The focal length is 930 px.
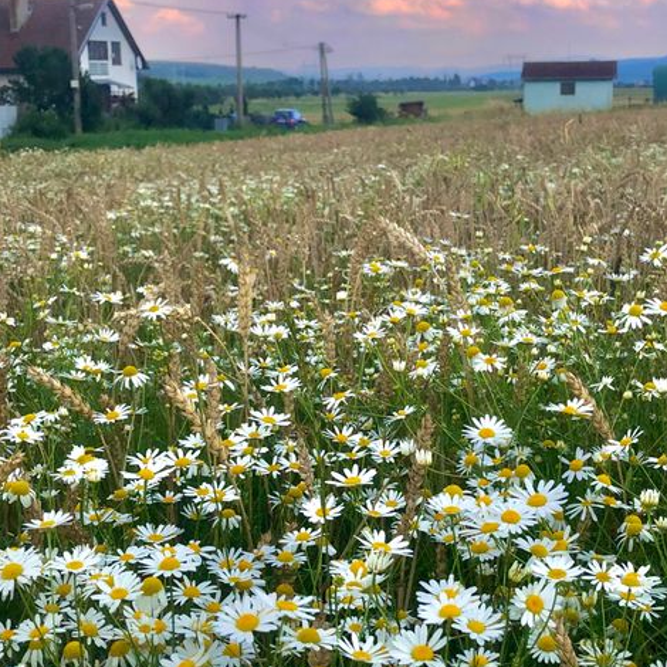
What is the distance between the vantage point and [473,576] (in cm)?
223

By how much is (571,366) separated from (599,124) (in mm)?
12821

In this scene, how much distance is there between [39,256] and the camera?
202 inches

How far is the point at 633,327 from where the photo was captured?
329 centimetres

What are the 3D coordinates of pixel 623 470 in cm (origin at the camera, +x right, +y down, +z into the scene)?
(80, 38, 251)

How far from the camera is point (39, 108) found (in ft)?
133

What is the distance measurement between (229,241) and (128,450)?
3.67 metres

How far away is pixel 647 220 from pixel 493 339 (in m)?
1.80

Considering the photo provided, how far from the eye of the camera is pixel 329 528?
241 centimetres

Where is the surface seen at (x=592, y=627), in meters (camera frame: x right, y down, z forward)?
(0.53, 0.60, 1.86)

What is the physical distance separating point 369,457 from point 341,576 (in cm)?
87

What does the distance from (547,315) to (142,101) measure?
149ft

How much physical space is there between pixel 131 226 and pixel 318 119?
57754mm

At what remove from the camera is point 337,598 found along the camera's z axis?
182 centimetres

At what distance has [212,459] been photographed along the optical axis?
2478 mm

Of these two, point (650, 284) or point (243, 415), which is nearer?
point (243, 415)

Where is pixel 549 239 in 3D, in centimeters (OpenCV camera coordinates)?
(108, -47, 458)

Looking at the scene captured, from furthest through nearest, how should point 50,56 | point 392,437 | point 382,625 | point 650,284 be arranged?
point 50,56 > point 650,284 > point 392,437 > point 382,625

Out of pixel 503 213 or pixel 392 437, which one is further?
pixel 503 213

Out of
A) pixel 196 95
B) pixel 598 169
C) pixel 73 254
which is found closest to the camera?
pixel 73 254

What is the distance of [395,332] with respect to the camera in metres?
3.52

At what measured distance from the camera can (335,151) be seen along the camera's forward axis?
14107mm

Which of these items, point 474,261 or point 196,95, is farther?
point 196,95
